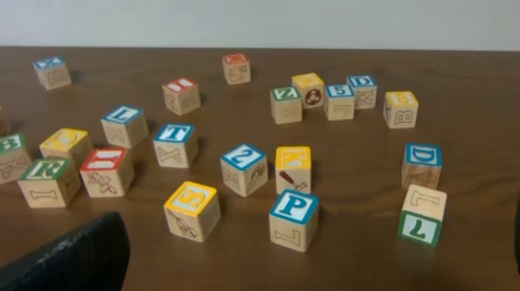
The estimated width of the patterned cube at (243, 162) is 4cm.
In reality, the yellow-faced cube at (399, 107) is 4cm wide.
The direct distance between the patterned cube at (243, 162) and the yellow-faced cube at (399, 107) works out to 19cm.
